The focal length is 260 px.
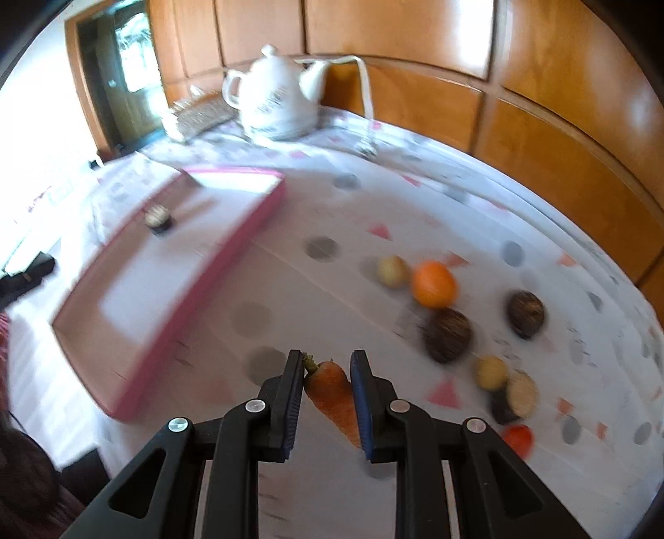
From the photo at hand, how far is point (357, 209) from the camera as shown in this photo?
266mm

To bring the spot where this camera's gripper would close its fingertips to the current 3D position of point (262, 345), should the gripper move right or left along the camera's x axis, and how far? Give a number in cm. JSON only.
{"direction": "left", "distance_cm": 4.8}

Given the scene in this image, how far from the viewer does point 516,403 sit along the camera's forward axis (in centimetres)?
12.6

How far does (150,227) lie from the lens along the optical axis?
0.245 metres

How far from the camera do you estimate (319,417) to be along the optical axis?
5.92 inches

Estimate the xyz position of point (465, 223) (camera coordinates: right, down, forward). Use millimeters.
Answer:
(155, -74, 249)

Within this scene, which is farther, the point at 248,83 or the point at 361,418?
the point at 248,83

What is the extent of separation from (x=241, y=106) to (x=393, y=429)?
51.1 cm

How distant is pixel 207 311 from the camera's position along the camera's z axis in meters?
0.196

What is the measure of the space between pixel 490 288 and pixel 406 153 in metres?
0.262

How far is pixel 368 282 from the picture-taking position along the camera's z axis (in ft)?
0.697

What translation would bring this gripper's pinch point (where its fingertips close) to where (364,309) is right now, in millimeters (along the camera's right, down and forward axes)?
(29, -21, 68)

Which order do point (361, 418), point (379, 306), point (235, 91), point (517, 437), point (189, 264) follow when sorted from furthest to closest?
point (235, 91), point (189, 264), point (379, 306), point (517, 437), point (361, 418)

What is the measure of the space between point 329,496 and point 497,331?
185 mm

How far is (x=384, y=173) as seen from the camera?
0.918 ft

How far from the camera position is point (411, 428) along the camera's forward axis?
0.214 ft

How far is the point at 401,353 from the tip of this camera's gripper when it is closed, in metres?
0.072

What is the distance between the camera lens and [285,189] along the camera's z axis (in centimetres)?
27.6

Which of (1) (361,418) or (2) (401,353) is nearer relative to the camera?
(1) (361,418)

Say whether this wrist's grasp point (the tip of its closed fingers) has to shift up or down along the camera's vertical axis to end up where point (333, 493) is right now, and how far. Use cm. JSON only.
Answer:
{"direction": "down", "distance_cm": 8.9}

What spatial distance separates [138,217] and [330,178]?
26.3cm

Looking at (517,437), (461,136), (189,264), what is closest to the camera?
(517,437)

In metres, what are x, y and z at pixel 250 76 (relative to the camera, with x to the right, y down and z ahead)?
(-0.132, -0.371, 0.317)

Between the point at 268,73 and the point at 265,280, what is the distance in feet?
1.208

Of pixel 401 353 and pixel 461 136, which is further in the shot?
pixel 461 136

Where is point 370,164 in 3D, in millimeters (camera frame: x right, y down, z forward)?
(55, -154, 286)

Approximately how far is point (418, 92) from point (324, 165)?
21.8 centimetres
